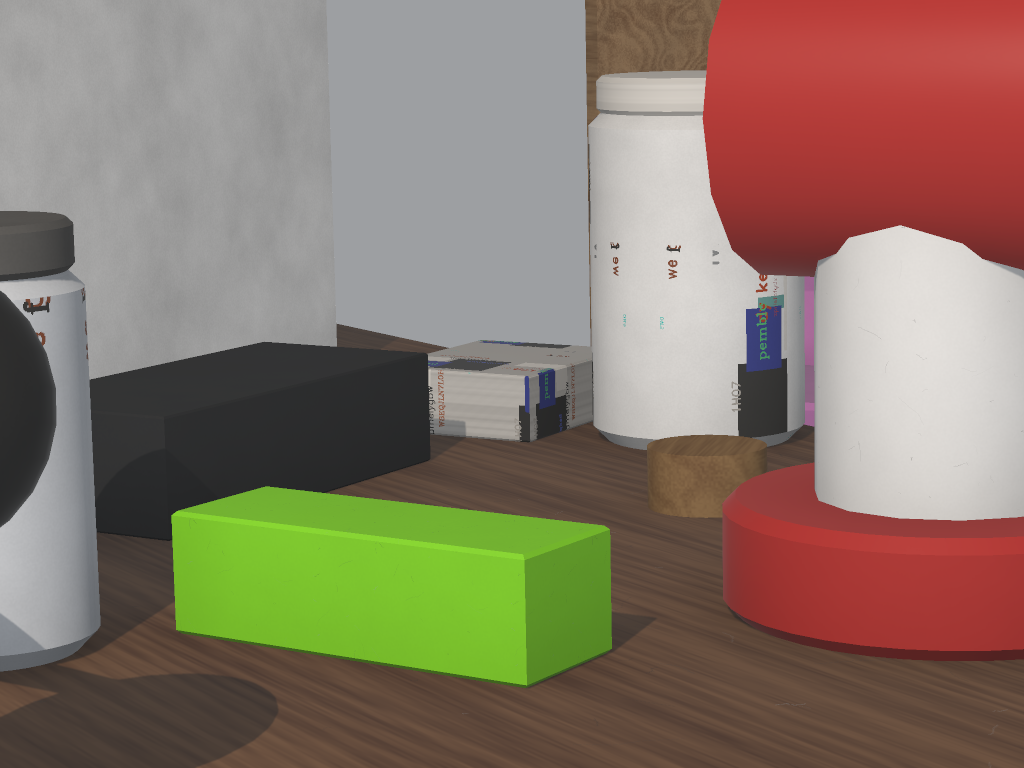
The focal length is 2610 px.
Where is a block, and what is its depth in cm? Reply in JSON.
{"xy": [395, 583], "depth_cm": 72.5}
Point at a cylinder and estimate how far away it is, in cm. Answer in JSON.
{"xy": [700, 472], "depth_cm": 92.0}
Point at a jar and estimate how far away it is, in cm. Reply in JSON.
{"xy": [679, 282], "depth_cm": 103.0}
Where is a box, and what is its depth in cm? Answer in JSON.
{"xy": [509, 390], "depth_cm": 107.7}
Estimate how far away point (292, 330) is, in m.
1.225
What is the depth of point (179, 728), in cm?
67.6
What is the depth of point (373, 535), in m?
0.729
